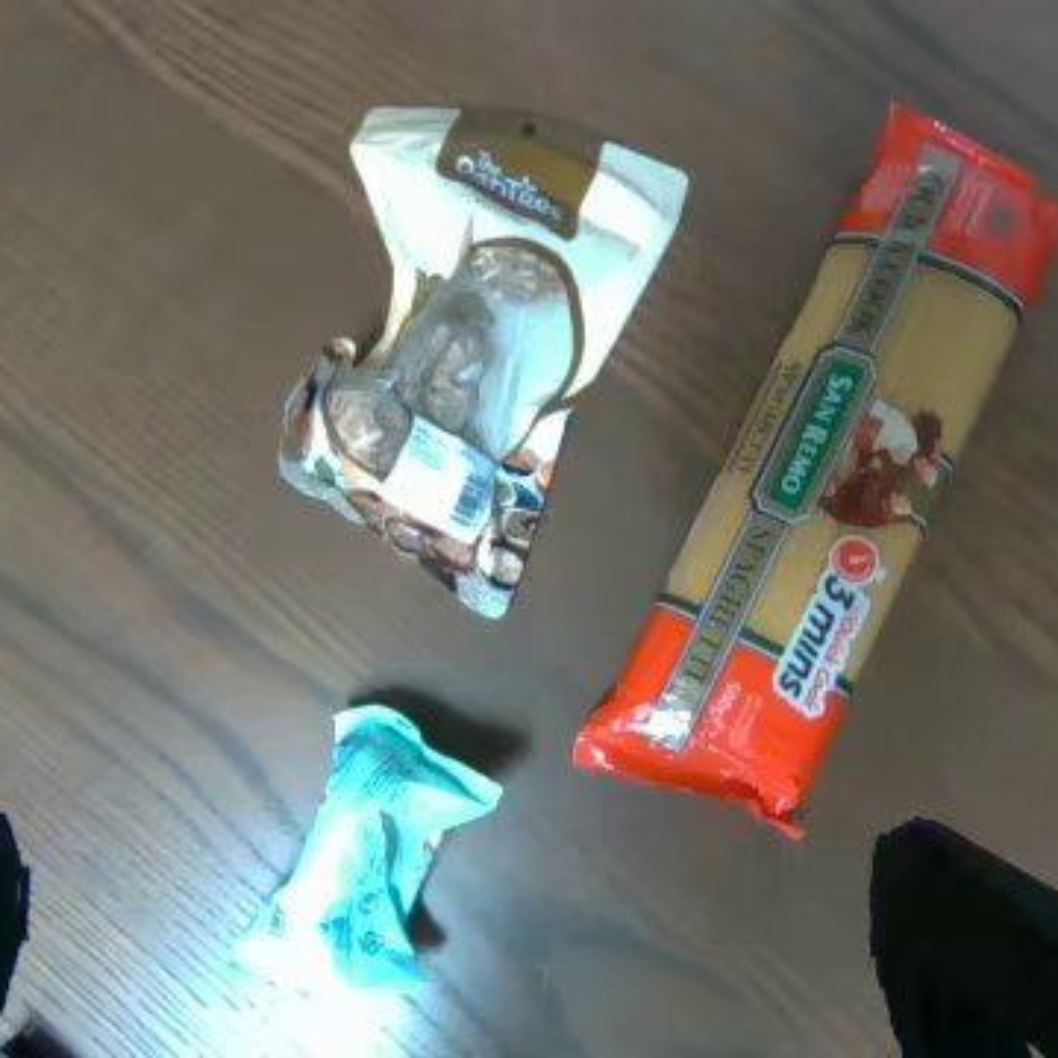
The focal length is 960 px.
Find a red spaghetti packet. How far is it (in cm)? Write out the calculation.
Position in the image: (715, 721)
Edges: (688, 790), (972, 141)
Size in the image = √((972 − 688)² + (790 − 141)²) = 708 px
Physical size ≈ 30.5 cm
Distance = focal length × physical size / size in the image = 960 × 30.5 / 708 = 41.4 cm
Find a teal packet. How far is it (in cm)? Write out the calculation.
Position in the image: (324, 938)
Edges: (319, 982), (423, 745)
Size in the image = √((423 − 319)² + (982 − 745)²) = 259 px
Physical size ≈ 10.1 cm
Distance = focal length × physical size / size in the image = 960 × 10.1 / 259 = 37.4 cm
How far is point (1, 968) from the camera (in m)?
0.094
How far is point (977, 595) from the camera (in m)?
0.413
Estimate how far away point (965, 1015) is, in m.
0.081
